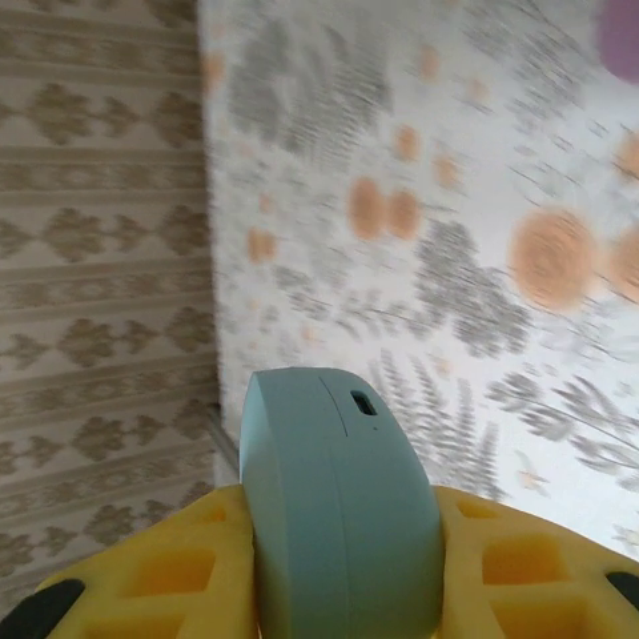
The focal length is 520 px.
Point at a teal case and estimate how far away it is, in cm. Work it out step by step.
Pixel: (337, 486)
Edge pixels: (251, 513), (434, 495)
Size in the image = √((434 - 251)² + (513 - 495)²) = 184 px
True size ≈ 2.8 cm
Distance = focal length · true size / size in the image = 520 · 2.8 / 184 = 7.9 cm
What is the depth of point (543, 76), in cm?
20.9
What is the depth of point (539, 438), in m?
0.235
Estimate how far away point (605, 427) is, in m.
0.205
